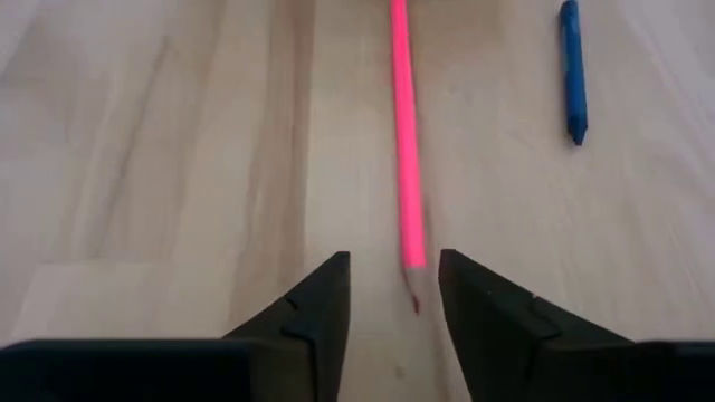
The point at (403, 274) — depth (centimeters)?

~12.7 cm.

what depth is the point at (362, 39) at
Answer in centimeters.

~17.4 cm.

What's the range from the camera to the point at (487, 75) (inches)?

~6.6 in.

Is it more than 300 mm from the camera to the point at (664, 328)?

No.

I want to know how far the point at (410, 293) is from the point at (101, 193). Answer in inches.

~4.8 in.

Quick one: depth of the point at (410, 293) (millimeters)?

~124 mm.

